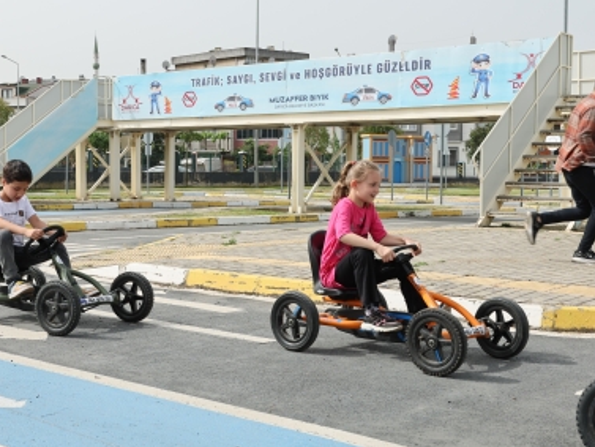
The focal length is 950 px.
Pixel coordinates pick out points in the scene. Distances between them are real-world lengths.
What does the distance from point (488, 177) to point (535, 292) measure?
8439 mm

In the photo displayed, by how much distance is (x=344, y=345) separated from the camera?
6716mm

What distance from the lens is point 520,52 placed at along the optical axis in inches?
731

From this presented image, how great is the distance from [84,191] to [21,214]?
23177 mm

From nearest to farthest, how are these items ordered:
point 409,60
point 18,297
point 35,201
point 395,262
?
point 395,262
point 18,297
point 409,60
point 35,201

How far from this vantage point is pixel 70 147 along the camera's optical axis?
1088 inches

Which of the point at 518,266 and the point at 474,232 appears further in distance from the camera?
the point at 474,232

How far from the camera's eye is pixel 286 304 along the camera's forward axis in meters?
6.53

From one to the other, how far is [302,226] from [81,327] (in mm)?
12790

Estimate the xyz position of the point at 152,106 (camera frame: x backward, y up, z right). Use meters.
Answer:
(-27.00, 3.32, -4.13)

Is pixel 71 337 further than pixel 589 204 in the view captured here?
No

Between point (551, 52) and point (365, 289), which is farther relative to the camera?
point (551, 52)

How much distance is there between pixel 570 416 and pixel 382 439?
1072 mm

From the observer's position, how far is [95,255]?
1271cm

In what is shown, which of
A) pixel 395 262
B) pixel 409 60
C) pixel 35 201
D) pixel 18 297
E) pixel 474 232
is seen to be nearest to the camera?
pixel 395 262

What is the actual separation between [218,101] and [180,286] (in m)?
15.9

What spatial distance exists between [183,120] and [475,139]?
5674cm

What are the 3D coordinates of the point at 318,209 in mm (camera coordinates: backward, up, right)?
(-28236, 421, 604)

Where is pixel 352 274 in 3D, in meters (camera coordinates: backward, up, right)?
(-6.29, -0.33, 0.36)

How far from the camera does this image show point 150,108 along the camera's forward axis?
2708cm

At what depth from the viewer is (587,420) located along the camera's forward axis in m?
4.03

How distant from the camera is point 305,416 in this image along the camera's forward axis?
4776 mm

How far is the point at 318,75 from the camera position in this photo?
900 inches
